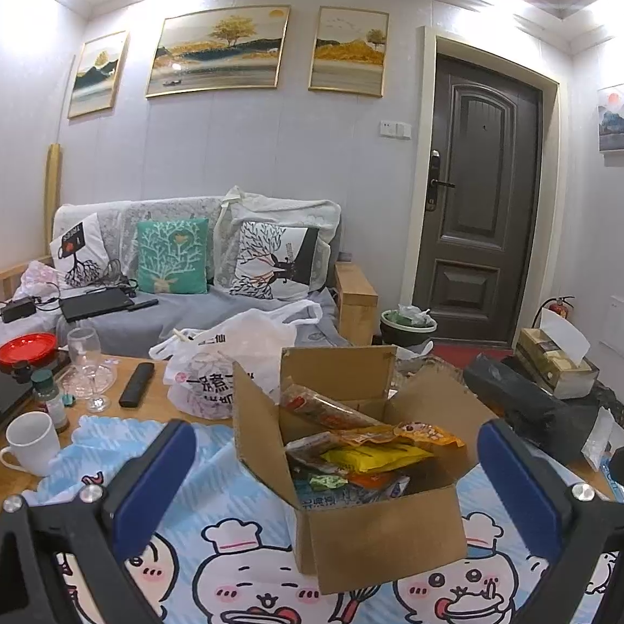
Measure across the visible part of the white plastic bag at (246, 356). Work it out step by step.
Physical size ≈ 10.4 cm
Opposite edges: (230, 318), (259, 386)
Size in the image = sqrt((259 - 230)^2 + (386 - 318)^2) = 74 px
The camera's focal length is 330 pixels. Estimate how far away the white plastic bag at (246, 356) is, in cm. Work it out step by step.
Depth = focal length * physical size / size in the image = 330 * 10.4 / 74 = 46.4 cm
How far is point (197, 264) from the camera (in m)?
1.515
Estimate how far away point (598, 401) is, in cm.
43.5
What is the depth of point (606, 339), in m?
1.452
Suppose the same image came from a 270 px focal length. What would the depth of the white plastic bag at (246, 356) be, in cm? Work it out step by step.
Depth = focal length * physical size / size in the image = 270 * 10.4 / 74 = 37.9 cm
